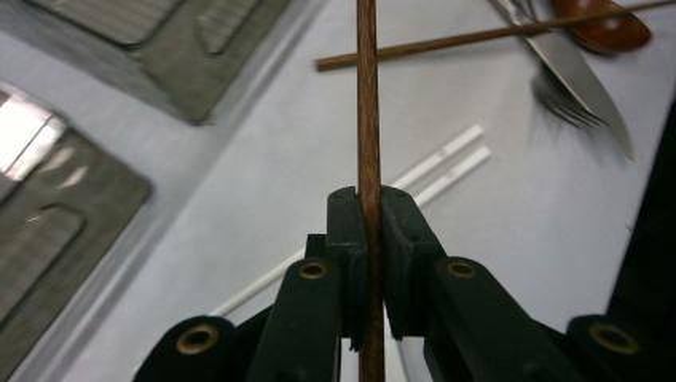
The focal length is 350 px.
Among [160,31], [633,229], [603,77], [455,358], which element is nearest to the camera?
[455,358]

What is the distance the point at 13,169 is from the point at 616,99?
1.094 ft

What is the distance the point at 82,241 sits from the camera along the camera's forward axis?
183mm

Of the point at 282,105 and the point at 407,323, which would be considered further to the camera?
the point at 282,105

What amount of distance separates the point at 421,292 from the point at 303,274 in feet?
0.087

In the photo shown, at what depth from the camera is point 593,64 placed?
9.36 inches

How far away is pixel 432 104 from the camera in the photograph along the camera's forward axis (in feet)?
0.761

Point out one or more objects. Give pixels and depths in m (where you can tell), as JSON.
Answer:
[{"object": "knife", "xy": [574, 72], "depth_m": 0.224}, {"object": "chopstick", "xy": [367, 96]}]

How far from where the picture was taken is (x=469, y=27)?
0.823ft

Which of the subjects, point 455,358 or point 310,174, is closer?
point 455,358

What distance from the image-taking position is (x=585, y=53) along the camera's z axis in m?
0.241

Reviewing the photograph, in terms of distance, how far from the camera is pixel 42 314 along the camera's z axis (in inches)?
7.19

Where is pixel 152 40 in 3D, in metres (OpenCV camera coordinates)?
(-0.088, -0.072, 0.163)

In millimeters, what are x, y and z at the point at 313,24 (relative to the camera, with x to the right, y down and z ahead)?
(-18, -124, 256)

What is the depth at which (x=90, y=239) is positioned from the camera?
7.39 inches

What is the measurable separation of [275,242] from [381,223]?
123mm

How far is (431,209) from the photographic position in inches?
8.24

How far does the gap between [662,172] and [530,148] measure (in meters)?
0.106
